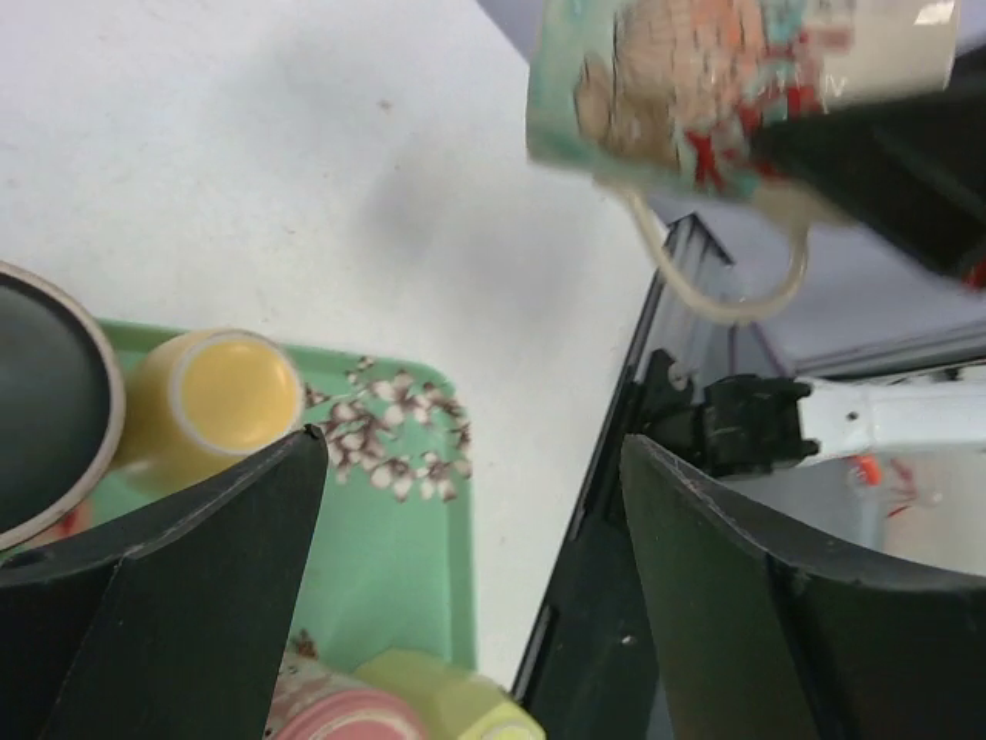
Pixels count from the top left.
When the gripper slides sideways to push the pale yellow cup, which side of the gripper leads, right or left, from the camera's view? Return JSON.
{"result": "left"}

Would you need to subtract from the pale yellow cup's x-coordinate to reach the centre's x? Return JSON.
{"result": "no"}

